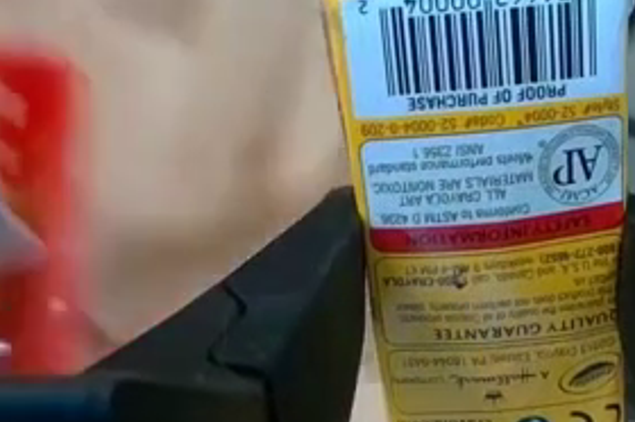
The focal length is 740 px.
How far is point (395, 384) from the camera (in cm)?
10.0
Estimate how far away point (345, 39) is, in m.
0.086
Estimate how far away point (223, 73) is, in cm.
31.0
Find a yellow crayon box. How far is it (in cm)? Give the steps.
Location: (484, 216)
Edges: (363, 226), (624, 226)
Span in the image = 624 - 363 = 261 px
True span ≈ 3.3 cm
Depth = focal length · true span / span in the image = 740 · 3.3 / 261 = 9.4 cm
